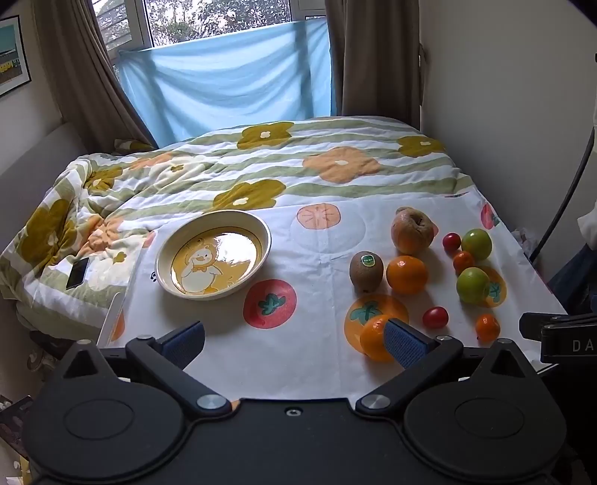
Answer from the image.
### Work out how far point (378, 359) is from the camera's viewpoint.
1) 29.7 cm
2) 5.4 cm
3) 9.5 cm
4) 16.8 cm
1

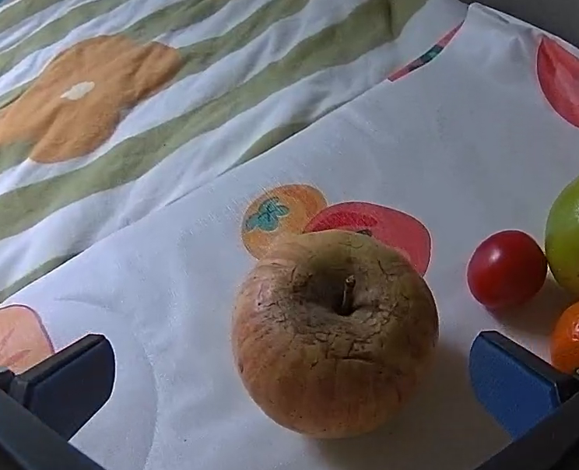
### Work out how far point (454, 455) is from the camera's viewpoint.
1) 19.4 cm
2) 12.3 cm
1

